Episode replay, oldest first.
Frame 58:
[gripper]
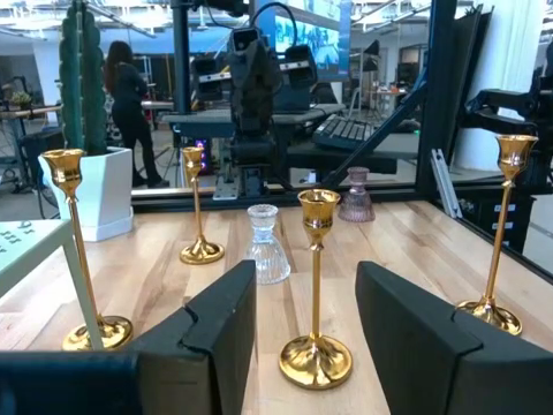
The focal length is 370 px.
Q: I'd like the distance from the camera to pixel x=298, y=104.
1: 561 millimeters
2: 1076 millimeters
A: 2: 1076 millimeters
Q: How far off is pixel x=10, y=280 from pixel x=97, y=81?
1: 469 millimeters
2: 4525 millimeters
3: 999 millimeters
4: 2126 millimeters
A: 1: 469 millimeters
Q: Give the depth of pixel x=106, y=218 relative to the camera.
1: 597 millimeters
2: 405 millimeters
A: 1: 597 millimeters
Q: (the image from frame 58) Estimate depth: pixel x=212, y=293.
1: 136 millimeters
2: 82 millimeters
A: 2: 82 millimeters
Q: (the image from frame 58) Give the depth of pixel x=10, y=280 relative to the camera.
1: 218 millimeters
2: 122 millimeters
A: 1: 218 millimeters
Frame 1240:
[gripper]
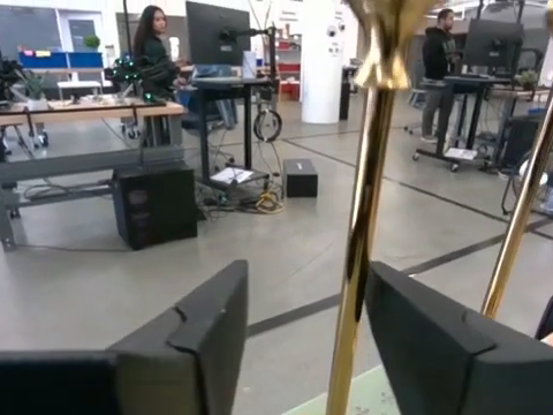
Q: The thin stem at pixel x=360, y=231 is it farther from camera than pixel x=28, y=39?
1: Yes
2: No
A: 2: No
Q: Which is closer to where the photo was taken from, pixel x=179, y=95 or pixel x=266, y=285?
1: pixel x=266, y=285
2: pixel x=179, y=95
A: 1: pixel x=266, y=285
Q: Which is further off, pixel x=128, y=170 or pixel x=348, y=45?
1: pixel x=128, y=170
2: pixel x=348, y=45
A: 2: pixel x=348, y=45
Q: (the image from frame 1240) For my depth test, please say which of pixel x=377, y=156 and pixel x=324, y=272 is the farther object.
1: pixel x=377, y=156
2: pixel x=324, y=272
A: 2: pixel x=324, y=272
